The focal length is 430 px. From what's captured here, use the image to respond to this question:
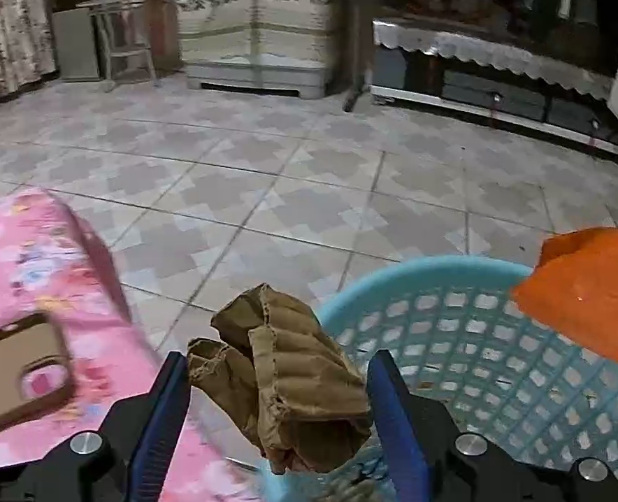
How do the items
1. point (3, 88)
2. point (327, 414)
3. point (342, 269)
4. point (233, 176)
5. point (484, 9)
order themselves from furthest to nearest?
point (3, 88) > point (484, 9) > point (233, 176) > point (342, 269) > point (327, 414)

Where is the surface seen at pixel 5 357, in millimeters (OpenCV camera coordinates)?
(-194, 69, 223)

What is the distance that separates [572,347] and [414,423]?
0.827ft

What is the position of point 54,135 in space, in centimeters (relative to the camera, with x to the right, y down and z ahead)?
(-114.4, -53.3, 167.1)

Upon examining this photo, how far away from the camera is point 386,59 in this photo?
182.3 cm

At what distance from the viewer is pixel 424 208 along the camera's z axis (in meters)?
1.259

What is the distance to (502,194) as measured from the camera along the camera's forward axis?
135.4cm

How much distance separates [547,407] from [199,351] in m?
0.291

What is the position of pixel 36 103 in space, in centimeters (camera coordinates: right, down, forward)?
(-157.4, -87.8, 205.8)

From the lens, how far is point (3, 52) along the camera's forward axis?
6.491 ft

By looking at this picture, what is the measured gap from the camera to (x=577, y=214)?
51.23 inches

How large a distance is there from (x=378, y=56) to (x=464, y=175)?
763mm

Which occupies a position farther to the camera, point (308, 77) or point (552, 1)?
point (308, 77)

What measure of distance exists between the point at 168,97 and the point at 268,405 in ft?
7.089

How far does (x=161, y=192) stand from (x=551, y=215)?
126.6 cm

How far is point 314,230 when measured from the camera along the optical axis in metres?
1.150

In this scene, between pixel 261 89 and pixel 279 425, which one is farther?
pixel 261 89

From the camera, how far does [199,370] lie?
11.9 centimetres

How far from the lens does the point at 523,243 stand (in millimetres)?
1151

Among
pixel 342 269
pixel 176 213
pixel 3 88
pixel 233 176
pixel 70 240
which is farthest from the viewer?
pixel 3 88

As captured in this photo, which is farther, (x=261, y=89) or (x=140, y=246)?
(x=261, y=89)

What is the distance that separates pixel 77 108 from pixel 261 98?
0.960 m

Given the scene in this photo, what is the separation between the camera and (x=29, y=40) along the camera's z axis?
2.118m
